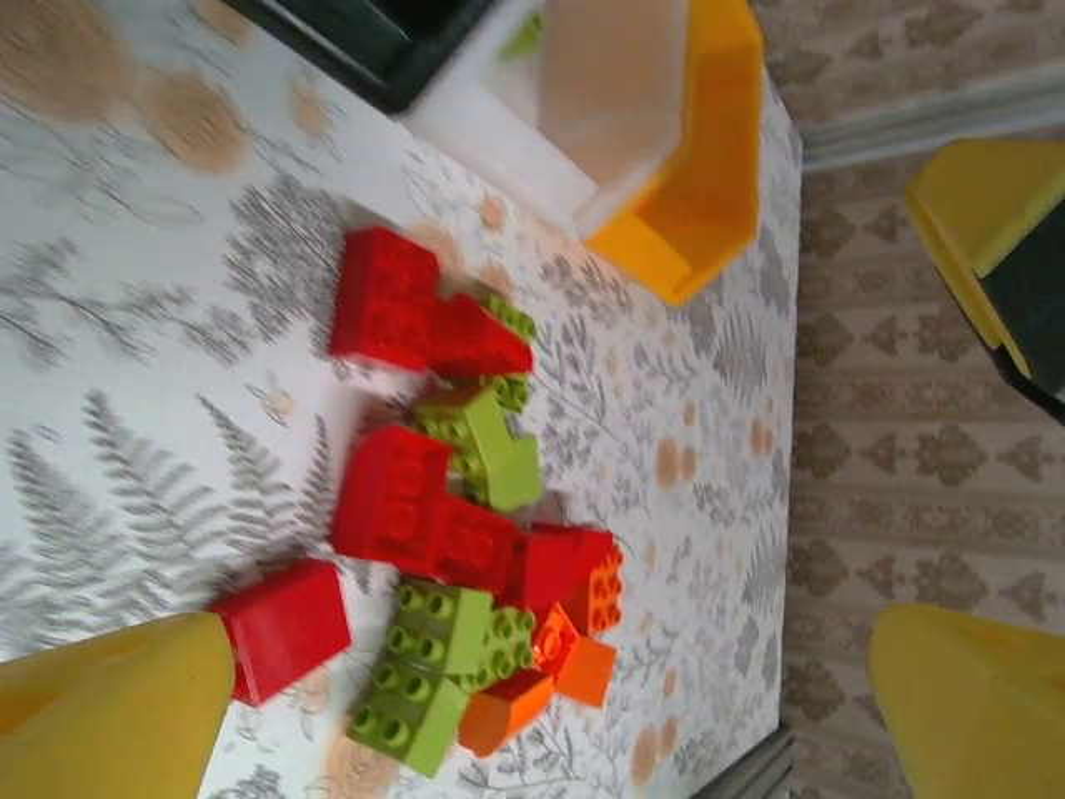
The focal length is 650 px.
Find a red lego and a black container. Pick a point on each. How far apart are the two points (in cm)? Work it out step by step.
Red lego: pixel (287, 623), depth ≈ 20.3 cm
Black container: pixel (383, 49), depth ≈ 20.7 cm
Gap across the image ≈ 18.6 cm
Depth gap = 20.7 - 20.3 = 0.4 cm
Total distance = √(gap across the image² + depth gap²) = √(18.6² + 0.4²) = 18.6 cm
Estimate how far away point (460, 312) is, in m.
0.248
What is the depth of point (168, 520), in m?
0.190
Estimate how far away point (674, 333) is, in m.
0.490
